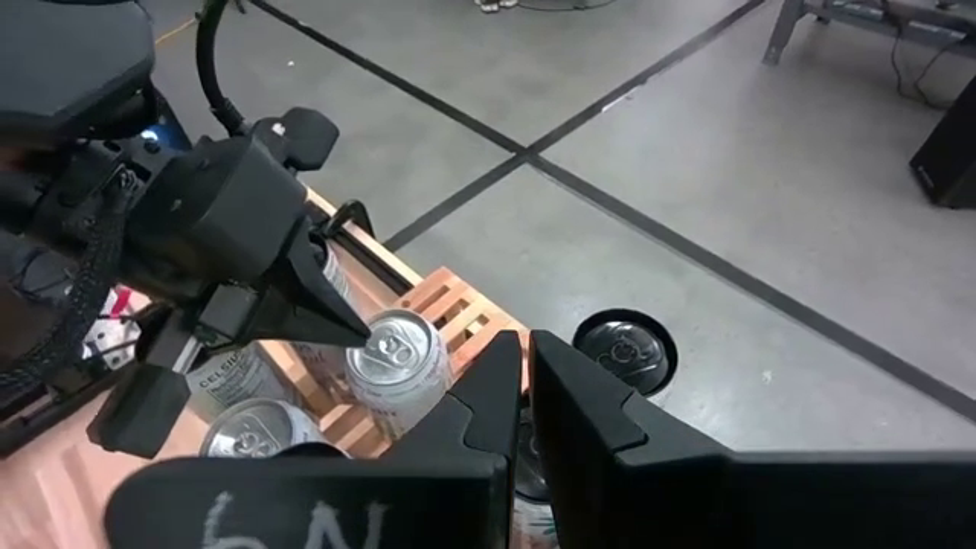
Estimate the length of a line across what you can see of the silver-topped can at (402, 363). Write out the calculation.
True span ≈ 6.4 cm
Opposite edges: (358, 402), (438, 333)
Span in the image = √((438 − 358)² + (402 − 333)²) = 106 px
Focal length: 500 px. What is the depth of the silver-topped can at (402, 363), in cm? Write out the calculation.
Depth = focal length × true span ÷ span in the image = 500 × 6.4 ÷ 106 = 30.2 cm
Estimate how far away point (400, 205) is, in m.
2.043
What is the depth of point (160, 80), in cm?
282.5
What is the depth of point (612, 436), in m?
0.062
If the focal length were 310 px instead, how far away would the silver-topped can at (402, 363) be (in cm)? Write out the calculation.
Depth = focal length × true span ÷ span in the image = 310 × 6.4 ÷ 106 = 18.7 cm
